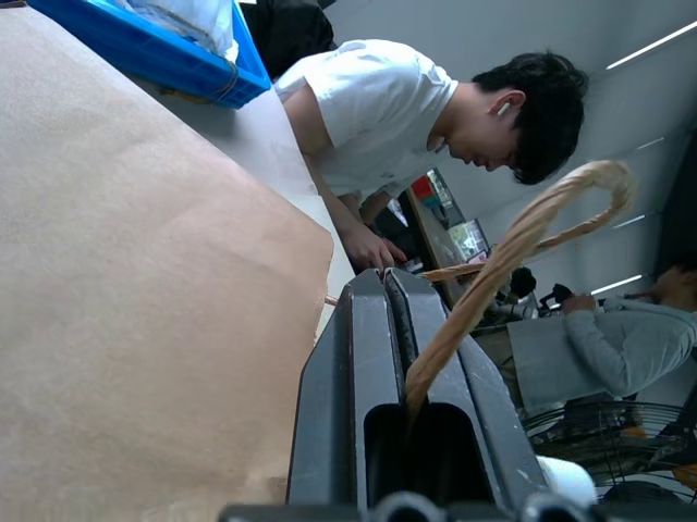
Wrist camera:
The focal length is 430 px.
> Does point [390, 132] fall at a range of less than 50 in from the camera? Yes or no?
yes
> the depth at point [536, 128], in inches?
32.1 in
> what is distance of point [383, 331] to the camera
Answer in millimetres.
68 mm
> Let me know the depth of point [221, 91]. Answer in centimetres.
45.0 cm
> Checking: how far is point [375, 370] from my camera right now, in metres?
0.062 m
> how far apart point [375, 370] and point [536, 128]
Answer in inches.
34.4 in
